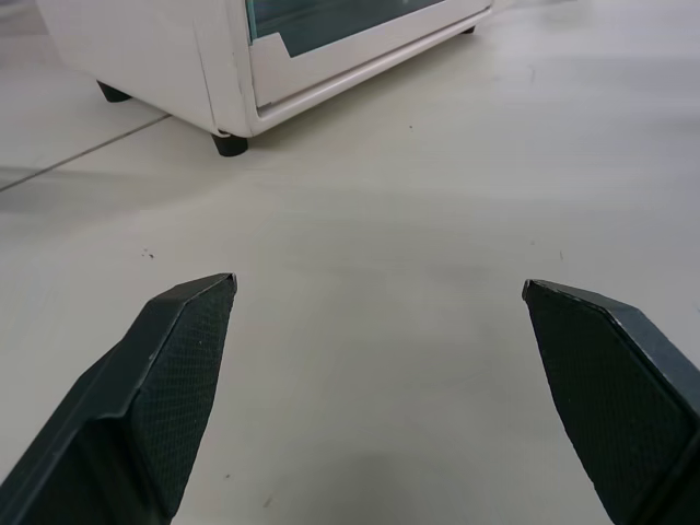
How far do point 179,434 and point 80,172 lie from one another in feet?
0.79

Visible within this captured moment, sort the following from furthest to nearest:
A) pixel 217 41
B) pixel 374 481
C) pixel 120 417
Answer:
1. pixel 217 41
2. pixel 374 481
3. pixel 120 417

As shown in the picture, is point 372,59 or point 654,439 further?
point 372,59

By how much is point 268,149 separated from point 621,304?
0.22 meters

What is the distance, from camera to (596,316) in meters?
0.07

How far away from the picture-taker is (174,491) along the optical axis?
0.07 metres

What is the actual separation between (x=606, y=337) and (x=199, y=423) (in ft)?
0.24

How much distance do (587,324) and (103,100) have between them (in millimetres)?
369

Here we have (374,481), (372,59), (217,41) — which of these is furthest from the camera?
(372,59)

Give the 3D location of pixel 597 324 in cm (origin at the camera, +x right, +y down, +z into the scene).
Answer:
(4.3, 1.1, 7.5)

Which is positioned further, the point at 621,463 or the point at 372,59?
the point at 372,59

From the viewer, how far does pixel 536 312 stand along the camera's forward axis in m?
0.10

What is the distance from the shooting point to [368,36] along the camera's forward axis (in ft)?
0.91

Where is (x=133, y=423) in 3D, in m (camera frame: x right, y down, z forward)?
(-0.029, 0.021, 0.057)

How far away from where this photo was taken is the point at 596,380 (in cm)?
7.4

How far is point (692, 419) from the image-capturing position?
56mm

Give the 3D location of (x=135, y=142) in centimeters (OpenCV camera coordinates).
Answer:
(-13.9, -7.9, 27.6)

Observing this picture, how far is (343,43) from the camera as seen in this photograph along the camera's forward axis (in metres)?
0.26

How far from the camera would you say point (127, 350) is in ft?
0.21

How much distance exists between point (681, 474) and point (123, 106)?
36.6 cm

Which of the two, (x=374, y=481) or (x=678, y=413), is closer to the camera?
(x=678, y=413)

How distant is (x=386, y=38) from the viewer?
0.959 feet

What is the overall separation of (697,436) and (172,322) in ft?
0.25
